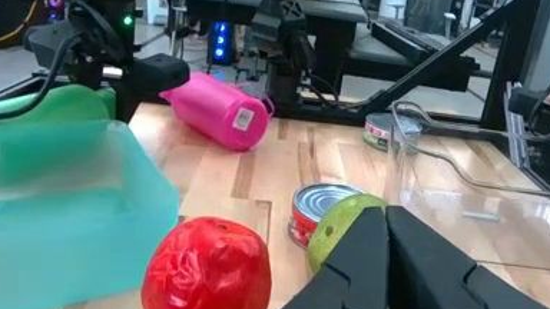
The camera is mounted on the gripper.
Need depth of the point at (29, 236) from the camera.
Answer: 30.2 cm
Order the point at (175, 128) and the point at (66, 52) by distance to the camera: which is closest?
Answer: the point at (66, 52)
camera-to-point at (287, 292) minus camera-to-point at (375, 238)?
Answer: 28.0 cm
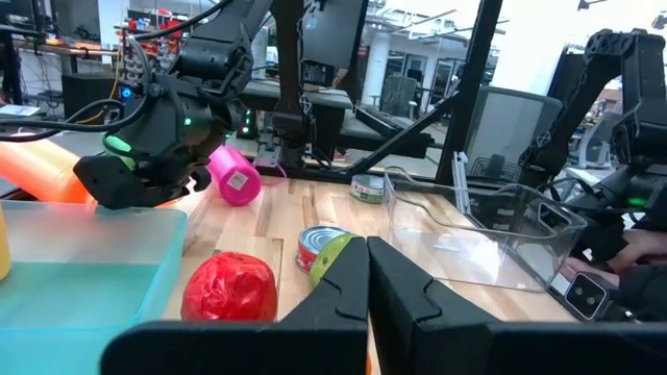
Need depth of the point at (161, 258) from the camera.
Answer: 39.3 cm
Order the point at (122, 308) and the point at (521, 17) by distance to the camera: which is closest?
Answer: the point at (122, 308)
